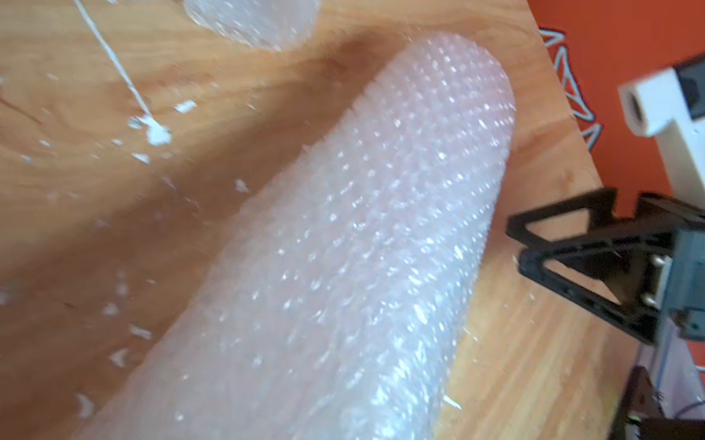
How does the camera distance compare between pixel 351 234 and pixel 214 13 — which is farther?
pixel 214 13

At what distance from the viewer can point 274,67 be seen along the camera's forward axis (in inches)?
9.61

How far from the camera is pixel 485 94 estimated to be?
24.1cm

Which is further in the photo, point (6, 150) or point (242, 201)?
point (242, 201)

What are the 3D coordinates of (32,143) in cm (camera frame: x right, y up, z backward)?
(-11.9, 2.6, -15.3)

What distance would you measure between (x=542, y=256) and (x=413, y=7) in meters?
0.226

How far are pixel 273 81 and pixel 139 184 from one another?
99mm

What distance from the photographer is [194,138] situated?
0.648ft

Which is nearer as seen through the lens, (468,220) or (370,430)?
(370,430)

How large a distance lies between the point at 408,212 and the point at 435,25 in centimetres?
27.9

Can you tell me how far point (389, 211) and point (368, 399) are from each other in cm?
6.8

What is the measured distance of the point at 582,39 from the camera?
0.618 meters

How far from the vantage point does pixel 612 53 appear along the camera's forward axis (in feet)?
1.977

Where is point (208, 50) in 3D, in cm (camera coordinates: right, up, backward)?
(-7.4, 8.1, -21.8)

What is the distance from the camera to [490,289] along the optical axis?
32.8 centimetres

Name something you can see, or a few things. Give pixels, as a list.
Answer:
- roll (334, 301)

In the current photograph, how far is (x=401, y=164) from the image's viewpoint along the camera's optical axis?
0.179m

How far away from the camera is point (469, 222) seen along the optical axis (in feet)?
0.600
